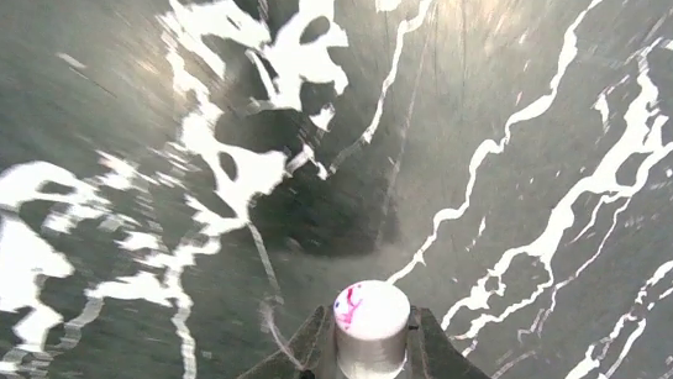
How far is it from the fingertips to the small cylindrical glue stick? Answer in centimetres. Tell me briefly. The distance from the fingertips to the small cylindrical glue stick is 1.4 centimetres.
